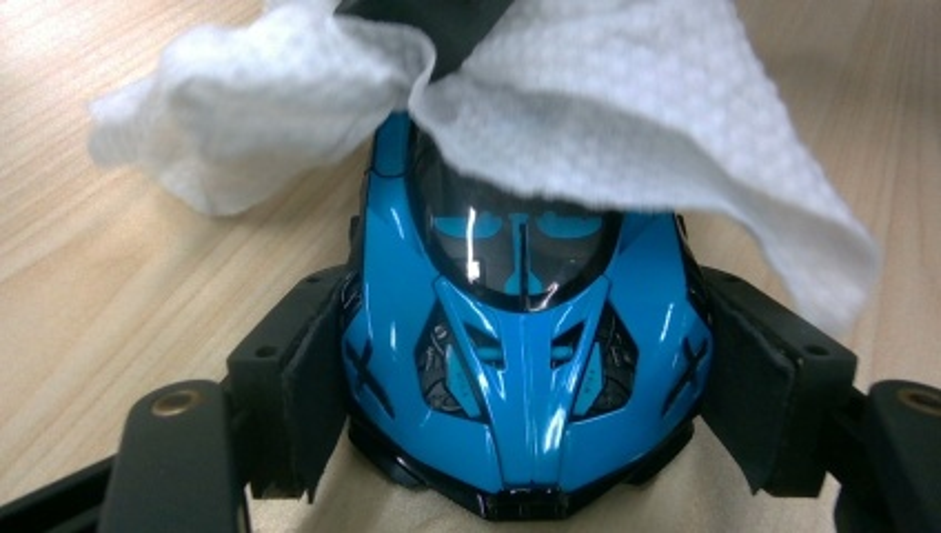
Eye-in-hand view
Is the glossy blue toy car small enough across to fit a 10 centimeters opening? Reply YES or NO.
YES
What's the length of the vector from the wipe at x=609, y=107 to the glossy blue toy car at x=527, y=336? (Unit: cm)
approx. 4 centimeters
